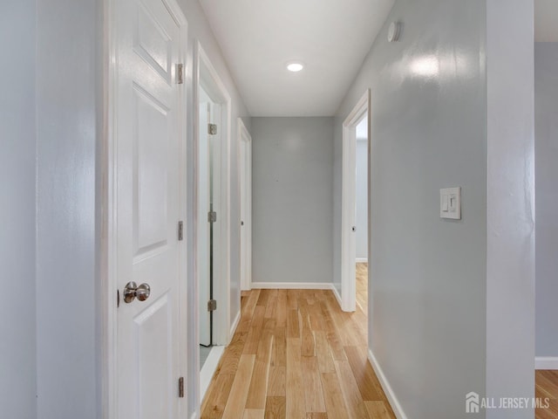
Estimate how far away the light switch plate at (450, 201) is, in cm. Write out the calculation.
Edges: (450, 187), (450, 219)
True size: about 12.0 cm
Size in the image = 219 - 187 = 32 px
Focal length: about 290 px
Depth = focal length * true size / size in the image = 290 * 12.0 / 32 = 108.8 cm
